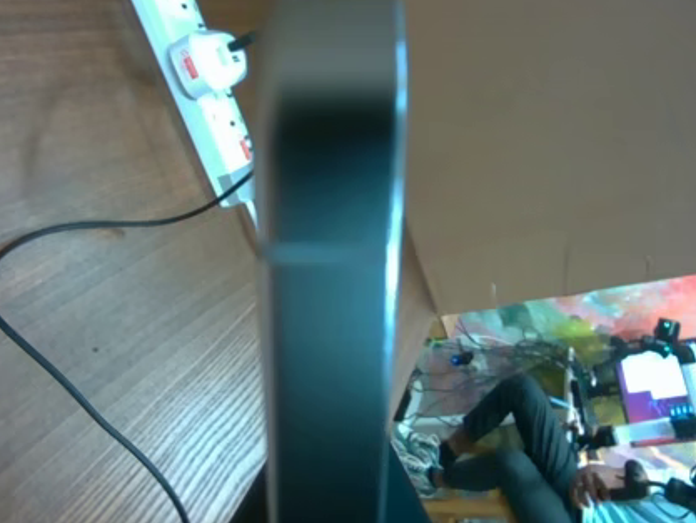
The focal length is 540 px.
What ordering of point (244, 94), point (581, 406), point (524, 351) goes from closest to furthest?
point (244, 94)
point (581, 406)
point (524, 351)

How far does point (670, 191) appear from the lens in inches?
29.30

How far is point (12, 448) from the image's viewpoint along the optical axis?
30.7 cm

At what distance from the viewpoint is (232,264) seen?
50.7 centimetres

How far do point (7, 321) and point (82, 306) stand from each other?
5.2 centimetres

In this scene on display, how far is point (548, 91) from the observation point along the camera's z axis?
0.74 meters

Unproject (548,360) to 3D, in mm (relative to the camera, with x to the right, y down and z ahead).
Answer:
(887, 437, 2415)

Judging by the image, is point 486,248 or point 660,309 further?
point 660,309

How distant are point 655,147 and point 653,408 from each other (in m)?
2.01

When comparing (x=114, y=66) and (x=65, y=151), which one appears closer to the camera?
(x=65, y=151)

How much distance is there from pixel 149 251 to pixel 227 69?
170 millimetres

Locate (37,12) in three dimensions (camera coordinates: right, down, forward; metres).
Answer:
(-0.218, -0.174, 0.372)

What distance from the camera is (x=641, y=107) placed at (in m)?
0.71

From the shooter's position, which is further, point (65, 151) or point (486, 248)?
point (486, 248)

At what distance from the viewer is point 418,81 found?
799 millimetres

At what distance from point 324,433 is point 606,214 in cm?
83.2

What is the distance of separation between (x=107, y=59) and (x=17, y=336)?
22.7cm

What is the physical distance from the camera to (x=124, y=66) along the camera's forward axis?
1.422 feet

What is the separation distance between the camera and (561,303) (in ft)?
8.21

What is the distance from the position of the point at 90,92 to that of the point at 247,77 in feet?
0.70

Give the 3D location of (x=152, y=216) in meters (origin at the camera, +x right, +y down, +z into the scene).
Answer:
(-0.157, -0.036, 0.431)

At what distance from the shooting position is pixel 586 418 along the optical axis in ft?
7.50

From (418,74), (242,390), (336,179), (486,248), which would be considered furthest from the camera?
(486,248)
